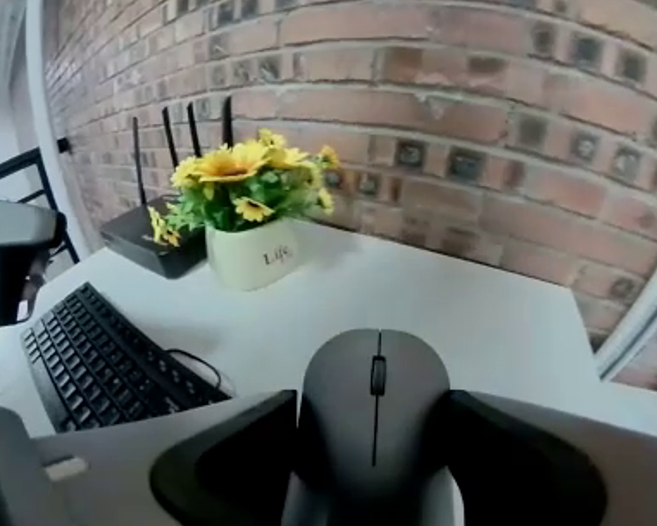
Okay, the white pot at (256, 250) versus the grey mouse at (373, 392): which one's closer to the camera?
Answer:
the grey mouse
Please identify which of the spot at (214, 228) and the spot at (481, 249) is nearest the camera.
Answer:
the spot at (214, 228)
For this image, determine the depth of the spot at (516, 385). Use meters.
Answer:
0.200 m
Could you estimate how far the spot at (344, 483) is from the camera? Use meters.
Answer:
0.068 m
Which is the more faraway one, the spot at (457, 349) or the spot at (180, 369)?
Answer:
the spot at (457, 349)
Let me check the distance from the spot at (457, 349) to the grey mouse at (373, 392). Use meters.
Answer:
0.206 m
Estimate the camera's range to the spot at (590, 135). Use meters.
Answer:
0.205 m
